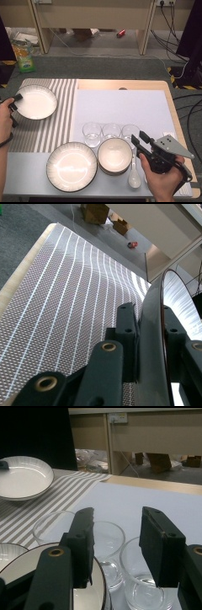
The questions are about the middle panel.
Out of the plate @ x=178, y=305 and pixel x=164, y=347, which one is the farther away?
The plate @ x=178, y=305.
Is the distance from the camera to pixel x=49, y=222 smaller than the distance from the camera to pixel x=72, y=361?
No.
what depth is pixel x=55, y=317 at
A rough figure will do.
About 0.18 meters.
